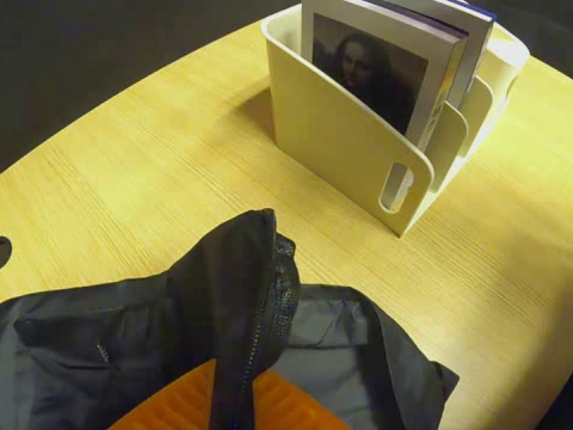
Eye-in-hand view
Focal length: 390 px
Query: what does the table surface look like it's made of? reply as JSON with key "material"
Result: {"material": "wood"}
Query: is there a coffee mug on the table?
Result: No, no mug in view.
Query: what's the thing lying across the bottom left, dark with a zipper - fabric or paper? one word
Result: Fabric
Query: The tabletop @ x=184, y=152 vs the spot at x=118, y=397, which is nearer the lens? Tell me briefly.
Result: The closer one is the spot at x=118, y=397.
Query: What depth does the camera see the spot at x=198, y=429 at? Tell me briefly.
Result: The camera is 3.5 inches from the spot at x=198, y=429.
